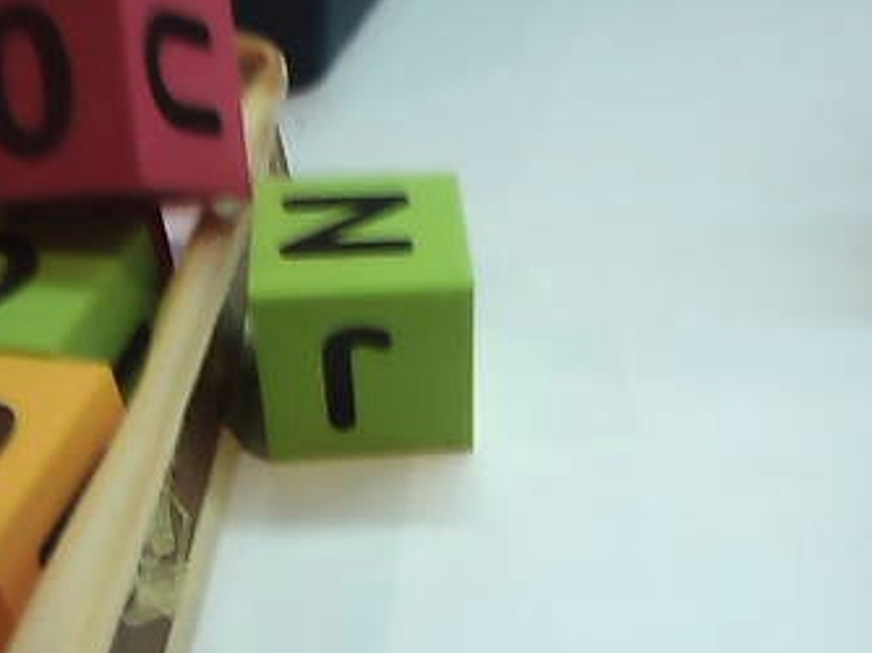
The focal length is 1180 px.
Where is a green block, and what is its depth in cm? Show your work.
Pixel: (358, 275)
Endpoints: (356, 177), (366, 451)
Span in the image = sqrt((366 - 356)^2 + (451 - 177)^2) = 274 px
Real span ≈ 6.7 cm
Distance = focal length * real span / span in the image = 1180 * 6.7 / 274 = 28.9 cm
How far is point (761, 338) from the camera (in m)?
0.331
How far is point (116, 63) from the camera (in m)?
0.244
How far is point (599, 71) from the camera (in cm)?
45.7
